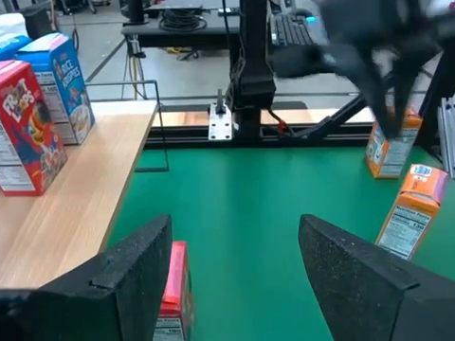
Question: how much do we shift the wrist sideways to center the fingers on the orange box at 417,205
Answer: Should be 223 mm right.

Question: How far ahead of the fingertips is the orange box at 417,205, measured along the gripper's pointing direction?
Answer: Around 212 mm to go.

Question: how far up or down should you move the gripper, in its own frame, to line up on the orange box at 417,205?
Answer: Move 94 mm down.

